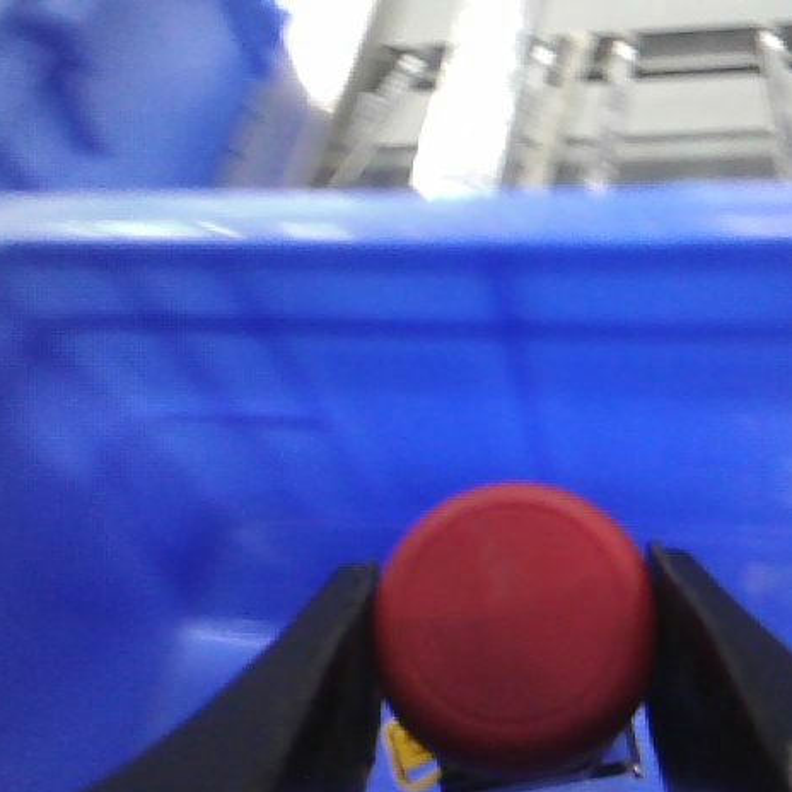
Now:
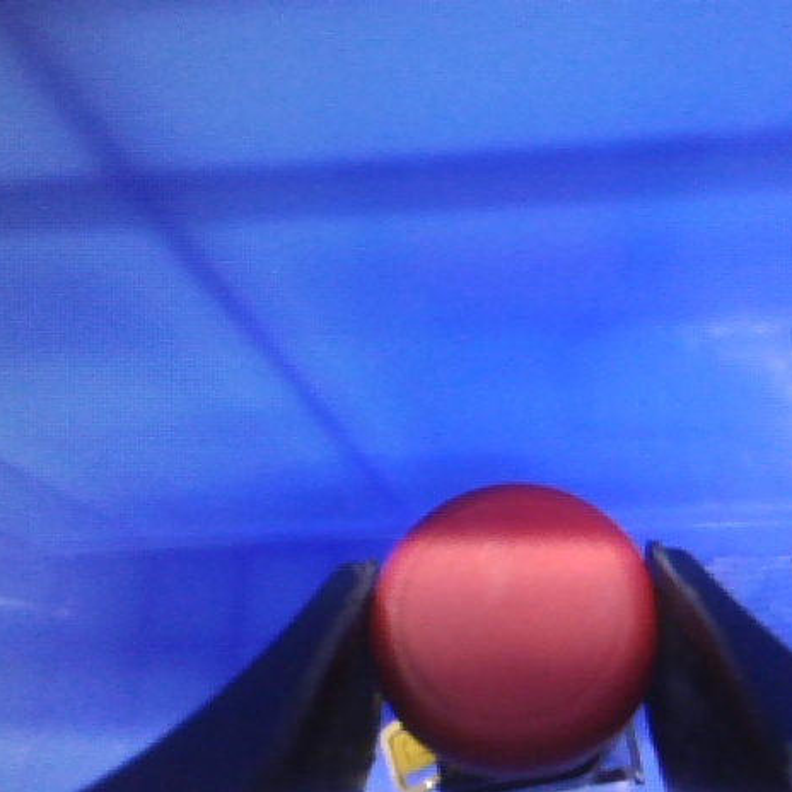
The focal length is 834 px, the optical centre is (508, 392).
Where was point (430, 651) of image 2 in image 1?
moved
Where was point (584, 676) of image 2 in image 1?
moved
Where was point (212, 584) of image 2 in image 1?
hidden
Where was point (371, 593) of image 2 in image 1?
on the gripper
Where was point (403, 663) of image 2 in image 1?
moved
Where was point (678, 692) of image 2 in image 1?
on the gripper
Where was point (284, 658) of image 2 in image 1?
on the gripper
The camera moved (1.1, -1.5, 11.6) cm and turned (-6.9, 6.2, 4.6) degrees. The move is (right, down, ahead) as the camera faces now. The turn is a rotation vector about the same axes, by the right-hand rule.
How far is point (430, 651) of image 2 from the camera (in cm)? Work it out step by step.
In image 1: it moved, so can't triangulate
Depth ≈ 10.4 cm
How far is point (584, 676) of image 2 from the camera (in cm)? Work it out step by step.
In image 1: it moved, so can't triangulate
Depth ≈ 10.2 cm
